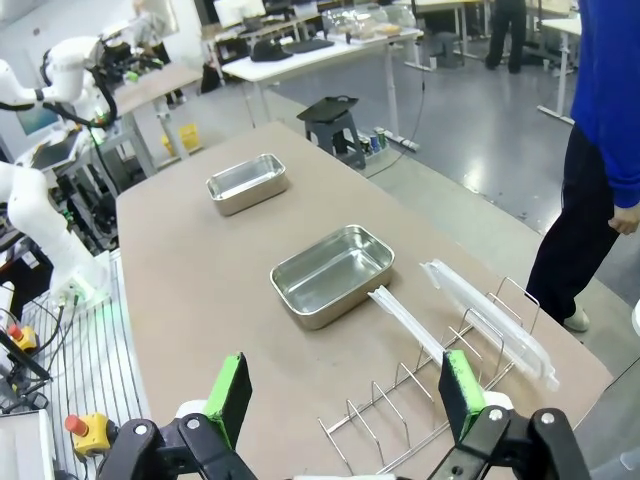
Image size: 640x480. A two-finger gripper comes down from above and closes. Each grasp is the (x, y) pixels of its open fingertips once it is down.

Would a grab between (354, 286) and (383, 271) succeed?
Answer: No

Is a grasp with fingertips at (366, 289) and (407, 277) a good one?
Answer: No

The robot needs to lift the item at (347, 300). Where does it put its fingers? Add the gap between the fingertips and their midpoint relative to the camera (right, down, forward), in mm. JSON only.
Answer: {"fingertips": [[369, 318], [408, 303]], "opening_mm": 66, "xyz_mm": [107, 95, 542]}

